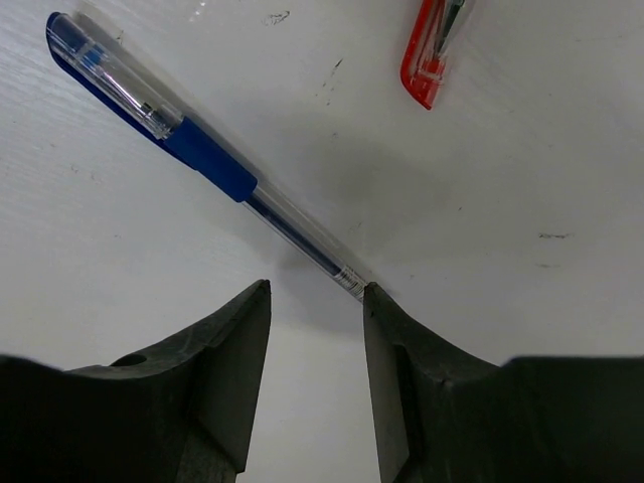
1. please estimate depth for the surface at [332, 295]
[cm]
17.0 centimetres.
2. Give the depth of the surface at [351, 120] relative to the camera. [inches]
4.7 inches.
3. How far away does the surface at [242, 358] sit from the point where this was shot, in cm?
10.2 centimetres.
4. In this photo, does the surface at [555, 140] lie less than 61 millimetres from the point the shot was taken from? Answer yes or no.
No.
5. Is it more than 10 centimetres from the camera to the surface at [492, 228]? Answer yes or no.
Yes.
